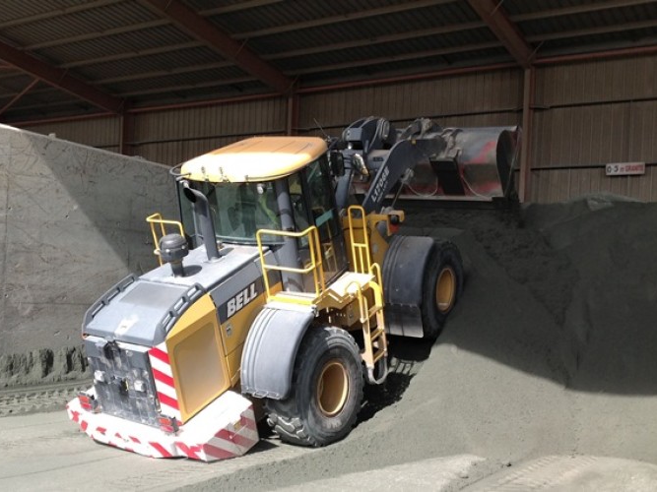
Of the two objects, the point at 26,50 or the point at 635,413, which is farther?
the point at 26,50

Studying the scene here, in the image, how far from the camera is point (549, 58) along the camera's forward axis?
14.1m

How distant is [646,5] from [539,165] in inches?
155

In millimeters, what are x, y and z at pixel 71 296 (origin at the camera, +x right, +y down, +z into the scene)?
(-3032, 598, 7592)

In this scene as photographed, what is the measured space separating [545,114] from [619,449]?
10.7 meters

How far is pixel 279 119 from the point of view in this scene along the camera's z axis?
1869cm

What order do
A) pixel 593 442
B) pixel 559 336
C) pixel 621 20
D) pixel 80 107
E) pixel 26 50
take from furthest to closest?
pixel 80 107 > pixel 26 50 > pixel 621 20 > pixel 559 336 > pixel 593 442

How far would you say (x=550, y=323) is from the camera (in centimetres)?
702

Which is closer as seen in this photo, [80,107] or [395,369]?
[395,369]

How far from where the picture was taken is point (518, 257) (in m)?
8.21

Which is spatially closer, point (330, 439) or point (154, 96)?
point (330, 439)

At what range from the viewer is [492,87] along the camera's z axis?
15.2m

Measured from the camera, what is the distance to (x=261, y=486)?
454 cm

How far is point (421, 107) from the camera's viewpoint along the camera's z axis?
53.2 feet

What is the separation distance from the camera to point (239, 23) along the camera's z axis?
49.5 feet

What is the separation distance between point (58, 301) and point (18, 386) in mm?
1028

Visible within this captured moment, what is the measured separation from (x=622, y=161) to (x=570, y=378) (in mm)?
8914

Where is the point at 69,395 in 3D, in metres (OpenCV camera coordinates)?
(-2.84, 1.64, 7.07)

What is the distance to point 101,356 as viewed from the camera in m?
5.30

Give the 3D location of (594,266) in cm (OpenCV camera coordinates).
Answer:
(319, 24, 772)

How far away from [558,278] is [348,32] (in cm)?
916

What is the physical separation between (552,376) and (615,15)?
358 inches

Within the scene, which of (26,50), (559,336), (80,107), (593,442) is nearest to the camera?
(593,442)
